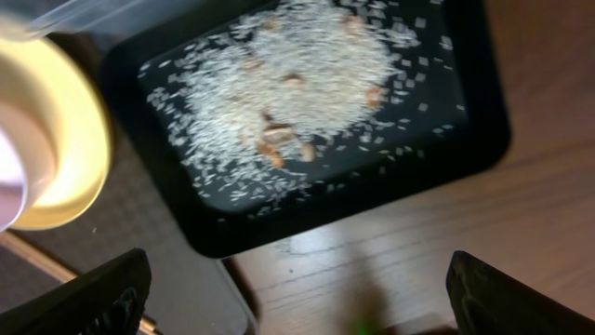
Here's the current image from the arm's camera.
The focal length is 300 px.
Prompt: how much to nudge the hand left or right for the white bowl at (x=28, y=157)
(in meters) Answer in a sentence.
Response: Measured left/right from the fingertips, the white bowl at (x=28, y=157) sits 0.216 m left.

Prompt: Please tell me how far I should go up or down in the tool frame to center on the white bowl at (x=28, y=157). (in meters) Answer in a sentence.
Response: For the arm to point straight at the white bowl at (x=28, y=157), its up/down shift in the tool frame is 0.023 m down.

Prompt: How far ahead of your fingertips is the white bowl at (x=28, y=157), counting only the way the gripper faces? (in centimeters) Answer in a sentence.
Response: Along where the gripper points, the separation between its tips and the white bowl at (x=28, y=157) is 14.9 cm.

